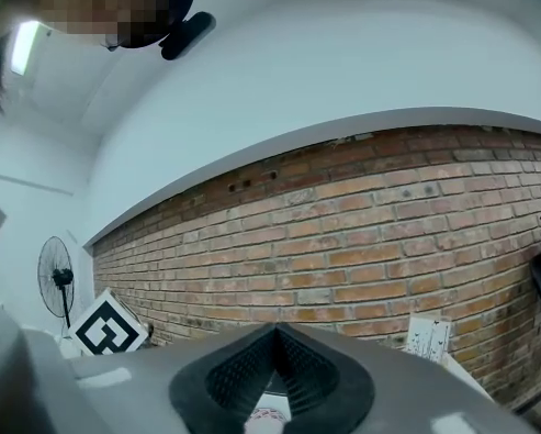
<question>Depth of point (x=362, y=113) minus depth of point (x=380, y=364)? Answer in a sentence.</question>
<answer>It's 15.7 in deeper.</answer>
<question>distance from camera to point (x=206, y=274)? Answer in a sentence.</question>
<answer>That's 27.4 in.</answer>
<question>Which is closer: point (x=289, y=114), point (x=162, y=210)? Answer in a sentence.</question>
<answer>That's point (x=289, y=114).</answer>
<question>Need to know the nearer one: point (x=233, y=154) or point (x=406, y=292). Answer in a sentence.</question>
<answer>Point (x=406, y=292) is the nearer one.</answer>
<question>I want to know how far point (x=362, y=113) is from point (x=406, y=292). Tell me briefly.</question>
<answer>Close to 22.7 in.</answer>
